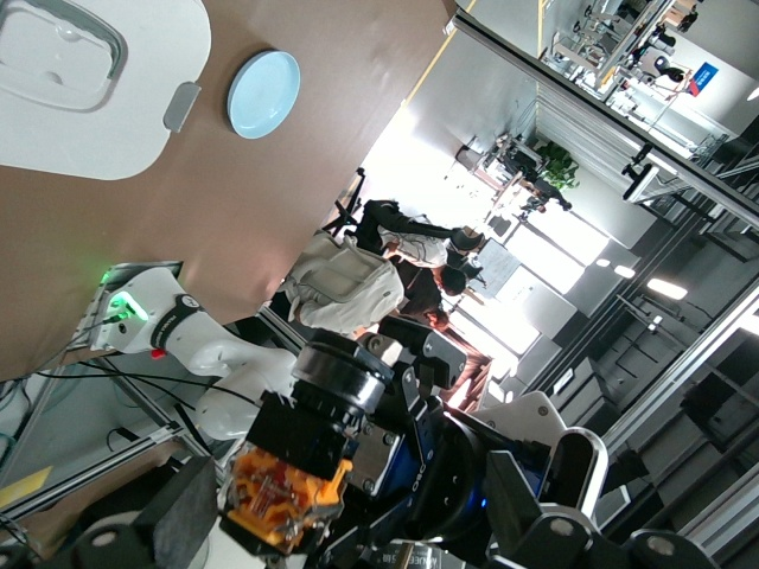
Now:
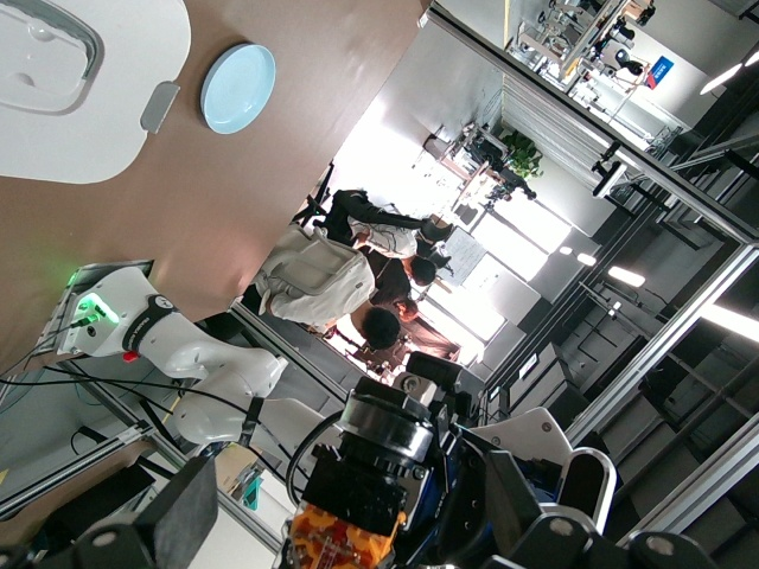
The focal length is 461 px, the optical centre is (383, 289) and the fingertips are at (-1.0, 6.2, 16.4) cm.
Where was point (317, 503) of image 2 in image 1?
[259, 443]
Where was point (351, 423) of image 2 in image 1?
[302, 370]
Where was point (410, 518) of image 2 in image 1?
[378, 483]
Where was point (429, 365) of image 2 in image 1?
[399, 328]
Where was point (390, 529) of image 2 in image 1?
[331, 474]
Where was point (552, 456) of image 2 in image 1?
[543, 439]
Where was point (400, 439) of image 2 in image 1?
[349, 387]
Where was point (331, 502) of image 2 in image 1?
[272, 442]
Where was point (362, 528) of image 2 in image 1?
[300, 468]
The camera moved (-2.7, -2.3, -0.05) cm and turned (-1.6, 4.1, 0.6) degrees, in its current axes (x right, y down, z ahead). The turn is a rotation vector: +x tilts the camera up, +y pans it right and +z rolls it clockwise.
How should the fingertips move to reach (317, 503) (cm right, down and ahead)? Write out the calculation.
In image 1: (259, 443)
Lens distortion: small
With the camera's turn undone = (259, 443) rotated by (1.6, -4.1, -0.6) degrees = (226, 433)
Parallax in x = 226 - 317 = -91 px
Pixels from centre = 226 - 383 = -157 px
Depth = (focal length · move right - pixels from centre · move ahead) / parallax = (461 · (-2.7) - (-157) · (-0.05)) / (-91) = (-1244.7 - 7.85) / (-91) = -1252.55 / (-91) = 13.8 cm
Right of the camera = (x - centre x) · depth / focal length = (317 - 383) · 13.8 / 461 = -2.0 cm
Down from the camera = (y - centre y) · depth / focal length = (503 - 289) · 13.8 / 461 = 6.4 cm
From the fingertips = (right, down, depth) - fingertips = (-2.0, 6.4, 13.8) - (-1.0, 6.2, 16.4) = (-1.0, 0.2, -2.6) cm
Between the fingers? maybe
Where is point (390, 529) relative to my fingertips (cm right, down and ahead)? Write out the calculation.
In image 1: (331, 474)
Lens distortion: small
With the camera's turn undone = (331, 474) rotated by (1.6, -4.1, -0.6) degrees = (300, 462)
Parallax in x = 300 - 390 = -90 px
Pixels from centre = 300 - 383 = -83 px
Depth = (focal length · move right - pixels from centre · move ahead) / parallax = (461 · (-2.7) - (-83) · (-0.05)) / (-90) = (-1244.7 - 4.15) / (-90) = -1248.85 / (-90) = 13.9 cm
Right of the camera = (x - centre x) · depth / focal length = (390 - 383) · 13.9 / 461 = 0.2 cm
Down from the camera = (y - centre y) · depth / focal length = (529 - 289) · 13.9 / 461 = 7.2 cm
From the fingertips = (right, down, depth) - fingertips = (0.2, 7.2, 13.9) - (-1.0, 6.2, 16.4) = (1.2, 1.0, -2.5) cm
Between the fingers? maybe
